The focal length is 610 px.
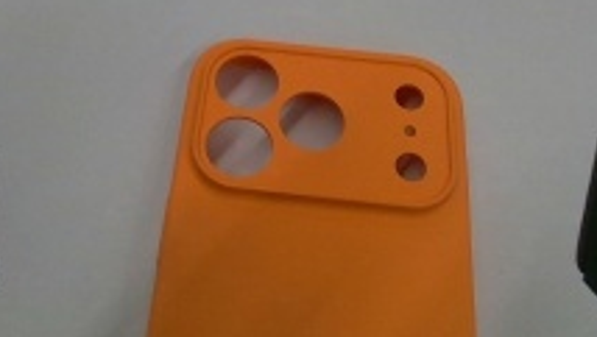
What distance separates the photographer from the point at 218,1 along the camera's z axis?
0.186 metres

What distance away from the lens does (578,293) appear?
165 mm

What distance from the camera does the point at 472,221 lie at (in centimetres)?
16.9

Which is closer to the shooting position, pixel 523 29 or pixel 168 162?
pixel 168 162

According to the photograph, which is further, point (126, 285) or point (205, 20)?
point (205, 20)

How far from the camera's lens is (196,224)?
0.486 ft

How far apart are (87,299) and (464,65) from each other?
0.413 ft

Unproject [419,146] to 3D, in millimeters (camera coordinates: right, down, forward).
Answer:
(31, -6, 162)

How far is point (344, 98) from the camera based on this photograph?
0.540 feet

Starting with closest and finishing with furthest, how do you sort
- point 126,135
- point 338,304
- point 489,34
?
1. point 338,304
2. point 126,135
3. point 489,34

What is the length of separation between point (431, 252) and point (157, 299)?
66 millimetres

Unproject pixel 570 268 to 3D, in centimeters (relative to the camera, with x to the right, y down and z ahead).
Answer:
(6.9, 2.5, 16.7)

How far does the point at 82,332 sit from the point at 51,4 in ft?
0.328

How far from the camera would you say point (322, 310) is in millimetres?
145

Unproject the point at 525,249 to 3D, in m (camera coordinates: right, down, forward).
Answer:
(0.058, 0.020, 0.167)

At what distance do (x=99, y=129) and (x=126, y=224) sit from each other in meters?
0.029

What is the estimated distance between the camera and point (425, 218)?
0.156 m

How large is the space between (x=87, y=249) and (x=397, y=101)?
0.306 ft

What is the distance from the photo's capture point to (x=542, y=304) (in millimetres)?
162

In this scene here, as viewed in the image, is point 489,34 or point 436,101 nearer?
point 436,101

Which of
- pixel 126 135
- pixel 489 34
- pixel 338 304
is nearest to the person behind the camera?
pixel 338 304

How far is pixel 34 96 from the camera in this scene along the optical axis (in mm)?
167

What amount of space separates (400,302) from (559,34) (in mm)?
103
